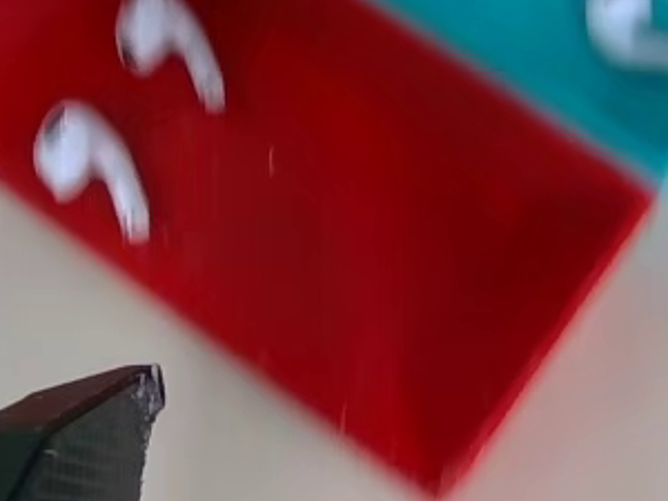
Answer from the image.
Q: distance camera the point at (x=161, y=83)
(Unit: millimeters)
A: The point at (x=161, y=83) is at a depth of 239 mm.
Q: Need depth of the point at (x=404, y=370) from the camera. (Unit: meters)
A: The point at (x=404, y=370) appears at a camera distance of 0.204 m.
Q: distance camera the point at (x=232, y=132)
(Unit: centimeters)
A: The estimated depth of the point at (x=232, y=132) from the camera is 23.3 cm.
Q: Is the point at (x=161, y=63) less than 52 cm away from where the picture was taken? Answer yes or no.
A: Yes.
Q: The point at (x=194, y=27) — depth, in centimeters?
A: The point at (x=194, y=27) appears at a camera distance of 23.7 cm.
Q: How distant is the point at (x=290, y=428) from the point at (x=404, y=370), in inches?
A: The straight-line distance between the point at (x=404, y=370) and the point at (x=290, y=428) is 1.2 in.
